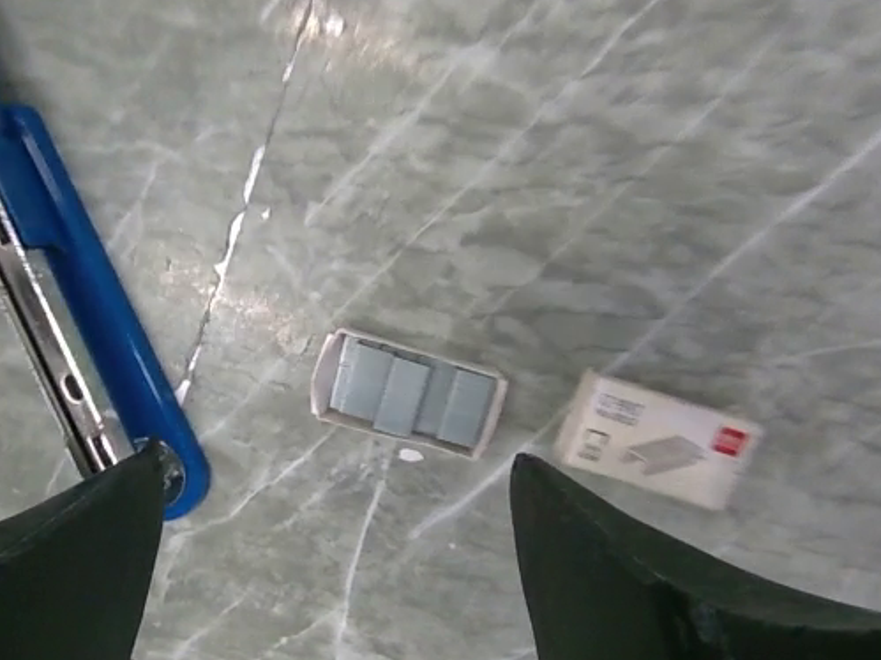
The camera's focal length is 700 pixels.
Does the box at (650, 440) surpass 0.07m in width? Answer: No
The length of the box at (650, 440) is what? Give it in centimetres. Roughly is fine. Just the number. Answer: 6
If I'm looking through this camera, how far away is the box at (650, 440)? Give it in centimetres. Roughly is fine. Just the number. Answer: 22
